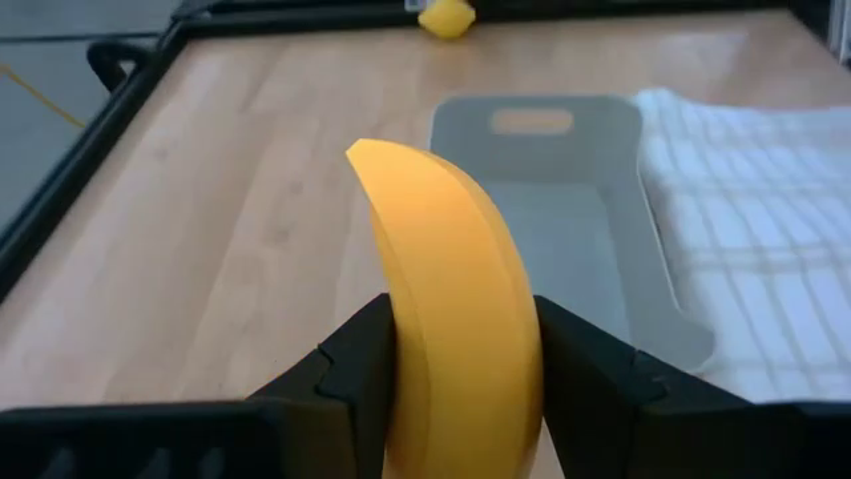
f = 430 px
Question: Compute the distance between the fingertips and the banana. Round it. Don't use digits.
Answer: three centimetres

